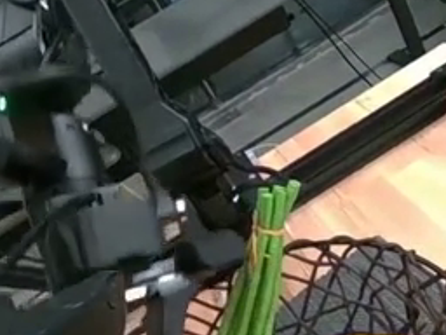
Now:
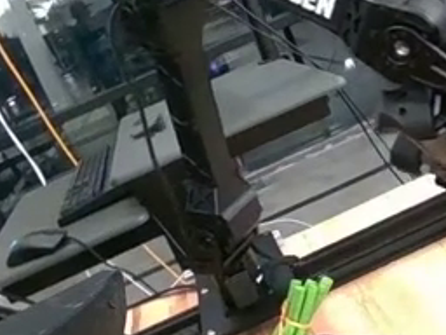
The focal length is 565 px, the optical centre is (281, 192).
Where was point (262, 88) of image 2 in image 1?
[214, 10]
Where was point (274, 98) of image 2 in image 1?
[231, 16]
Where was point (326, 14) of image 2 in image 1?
moved
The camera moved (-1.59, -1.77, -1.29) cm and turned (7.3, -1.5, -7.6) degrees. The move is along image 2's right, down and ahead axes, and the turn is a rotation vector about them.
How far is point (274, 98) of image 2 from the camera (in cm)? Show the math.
Match in image 1: (231, 16)
Lens distortion: small
Corrected for the turn = (231, 16) rotated by (-7.3, 1.5, 7.6) degrees = (265, 88)
Disparity in y = 88 - 98 = -10 px
Pixels from centre = 88 - 192 = -104 px
Depth = (focal length × move down - pixels from centre × move ahead) / disparity = (565 × (-1.77) - (-104) × (-1.29)) / (-10) = (-1000.05 - 134.16) / (-10) = -1134.21 / (-10) = 113.4 cm
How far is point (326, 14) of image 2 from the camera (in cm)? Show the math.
Match in image 1: it moved, so can't triangulate
Estimated depth ≈ 46.5 cm
